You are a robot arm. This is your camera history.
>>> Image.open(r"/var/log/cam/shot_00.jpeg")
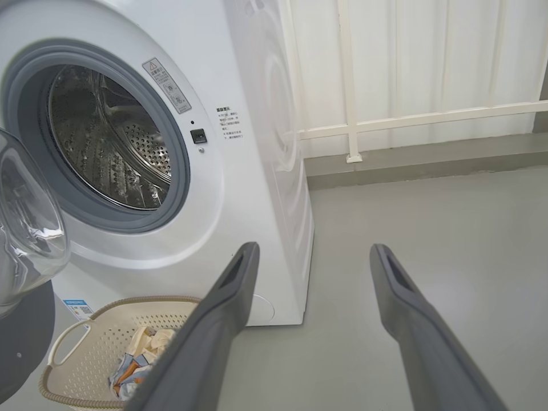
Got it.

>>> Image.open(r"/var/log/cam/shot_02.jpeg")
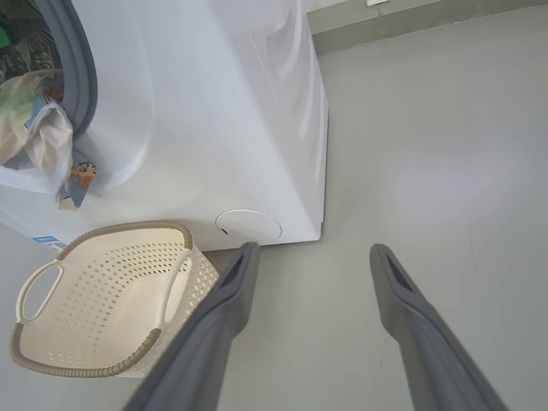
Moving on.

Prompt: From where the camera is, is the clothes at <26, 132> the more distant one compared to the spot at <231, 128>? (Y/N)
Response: Y.

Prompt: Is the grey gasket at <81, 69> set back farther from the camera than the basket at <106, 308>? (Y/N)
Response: N.

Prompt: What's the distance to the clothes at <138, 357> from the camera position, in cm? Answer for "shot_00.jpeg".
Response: 58.7 cm.

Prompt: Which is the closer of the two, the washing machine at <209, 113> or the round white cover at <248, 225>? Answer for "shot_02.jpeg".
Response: The washing machine.

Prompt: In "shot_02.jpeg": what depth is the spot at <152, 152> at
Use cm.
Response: 34.7 cm.

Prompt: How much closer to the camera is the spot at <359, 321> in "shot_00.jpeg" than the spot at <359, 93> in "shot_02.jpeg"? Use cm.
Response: 11.0 cm.

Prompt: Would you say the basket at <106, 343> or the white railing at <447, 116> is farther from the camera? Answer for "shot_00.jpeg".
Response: The white railing.

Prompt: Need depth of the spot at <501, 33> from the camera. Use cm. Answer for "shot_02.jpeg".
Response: 65.8 cm.

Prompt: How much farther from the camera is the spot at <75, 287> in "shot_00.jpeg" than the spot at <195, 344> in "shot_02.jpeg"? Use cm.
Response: 60.1 cm.

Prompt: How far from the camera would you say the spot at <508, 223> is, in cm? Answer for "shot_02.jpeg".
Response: 37.2 cm.

